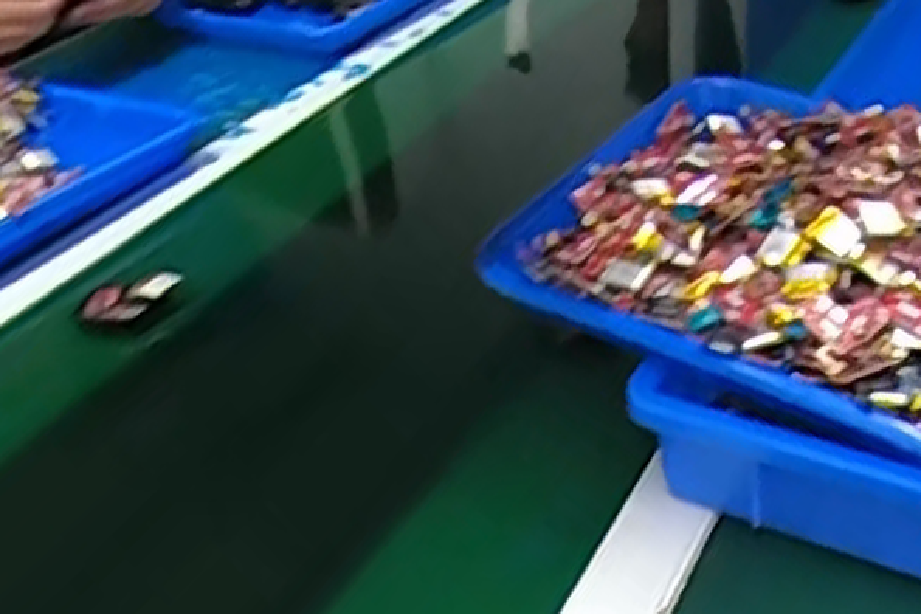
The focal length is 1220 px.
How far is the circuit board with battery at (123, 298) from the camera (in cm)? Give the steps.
Edges: (77, 309), (182, 282)
Real size: about 6.4 cm
Apparent size = sqrt((182 - 77)^2 + (309 - 282)^2) = 108 px
Depth = focal length * real size / apparent size = 1220 * 6.4 / 108 = 72.3 cm
